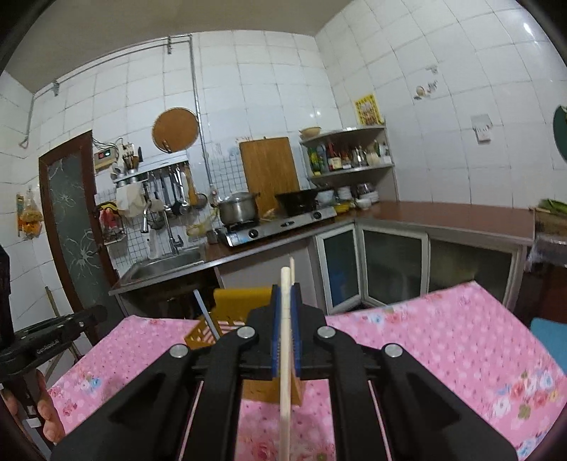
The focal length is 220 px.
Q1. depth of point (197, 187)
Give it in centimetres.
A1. Maybe 148.5 centimetres.

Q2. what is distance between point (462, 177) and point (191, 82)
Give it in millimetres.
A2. Just about 2129 millimetres.

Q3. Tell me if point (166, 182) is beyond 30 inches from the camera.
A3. Yep.

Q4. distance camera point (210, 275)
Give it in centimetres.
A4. 116.3 centimetres, roughly.

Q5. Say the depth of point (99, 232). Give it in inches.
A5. 47.7 inches or so.

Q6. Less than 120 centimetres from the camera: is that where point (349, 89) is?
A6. Nope.

